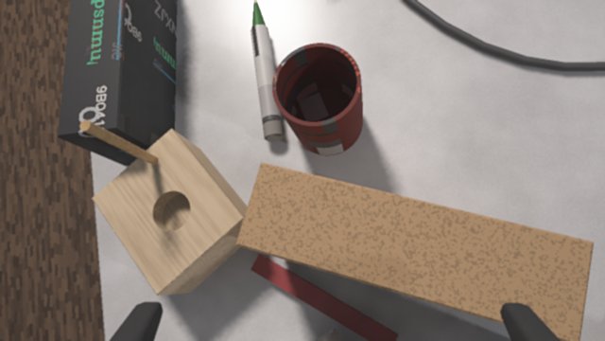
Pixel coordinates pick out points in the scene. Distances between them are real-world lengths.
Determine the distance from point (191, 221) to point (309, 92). ~9 cm
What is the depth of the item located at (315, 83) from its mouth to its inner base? ~4 cm
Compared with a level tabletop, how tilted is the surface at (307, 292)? ~0 deg
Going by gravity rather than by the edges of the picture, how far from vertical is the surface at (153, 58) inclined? ~0 deg
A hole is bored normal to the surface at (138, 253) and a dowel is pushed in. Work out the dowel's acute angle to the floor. ~90 deg
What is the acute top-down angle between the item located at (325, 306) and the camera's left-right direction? ~29 deg
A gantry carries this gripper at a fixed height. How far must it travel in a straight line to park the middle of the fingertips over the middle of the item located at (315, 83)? ~9 cm
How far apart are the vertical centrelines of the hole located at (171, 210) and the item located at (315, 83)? ~9 cm
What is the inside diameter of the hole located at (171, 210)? ~2 cm
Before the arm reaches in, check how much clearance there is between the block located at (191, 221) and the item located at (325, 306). ~1 cm
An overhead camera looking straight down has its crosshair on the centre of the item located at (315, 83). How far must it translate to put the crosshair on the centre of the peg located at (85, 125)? ~9 cm
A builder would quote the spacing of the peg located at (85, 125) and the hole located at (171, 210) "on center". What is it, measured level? ~3 cm
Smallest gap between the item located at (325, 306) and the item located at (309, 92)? ~6 cm
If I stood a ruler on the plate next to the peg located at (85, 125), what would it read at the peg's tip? ~5 cm
